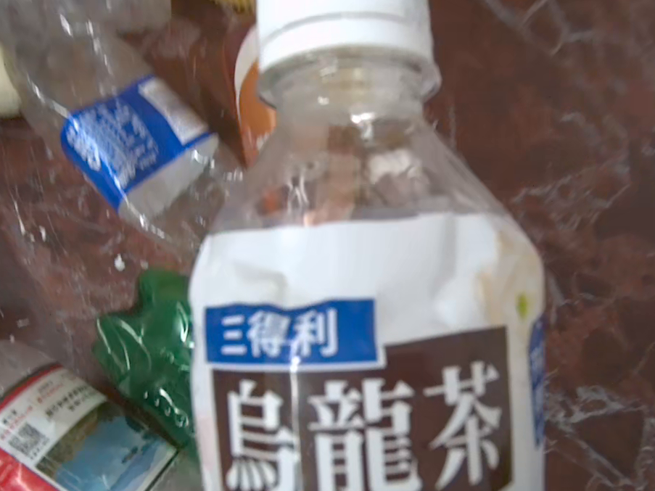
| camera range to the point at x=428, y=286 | 0.061 metres |
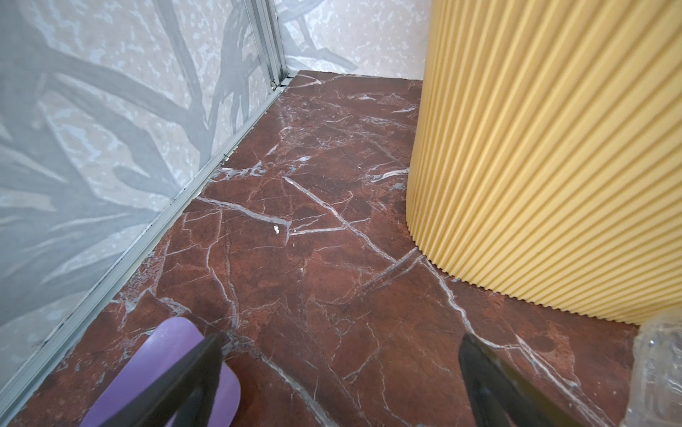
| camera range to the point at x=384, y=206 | 0.222 metres |
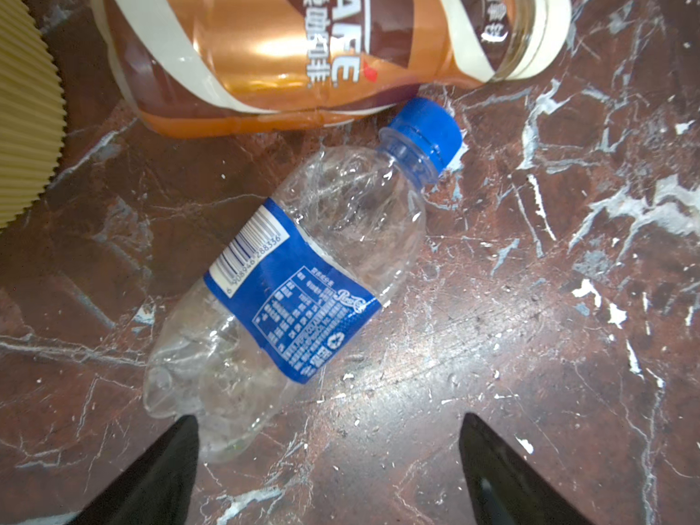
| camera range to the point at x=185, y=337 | 0.114 metres |
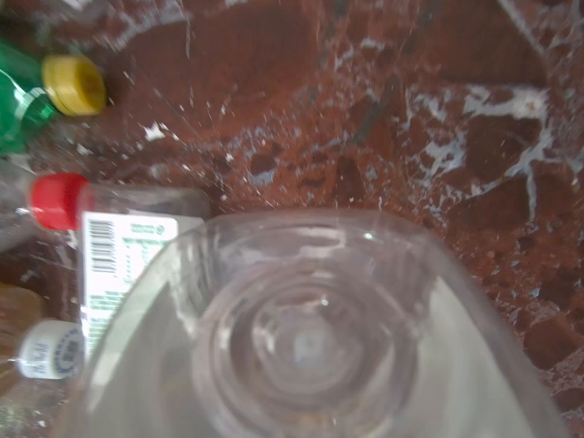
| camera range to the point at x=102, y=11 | 0.196 metres |
